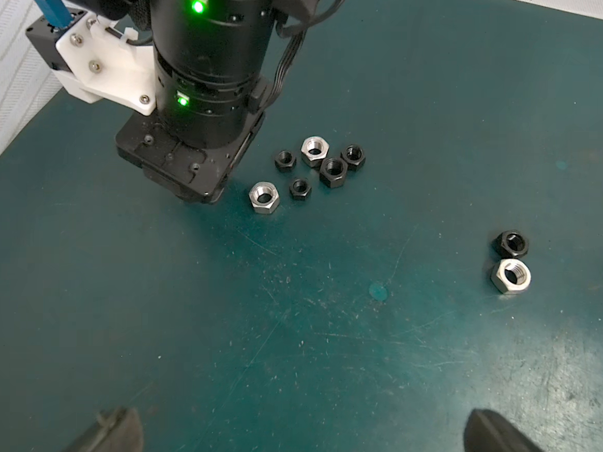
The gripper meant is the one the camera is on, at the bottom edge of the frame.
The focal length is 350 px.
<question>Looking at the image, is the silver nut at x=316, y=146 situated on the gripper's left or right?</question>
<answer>Right</answer>
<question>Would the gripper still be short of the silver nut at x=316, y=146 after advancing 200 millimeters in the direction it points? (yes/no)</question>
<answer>Yes</answer>
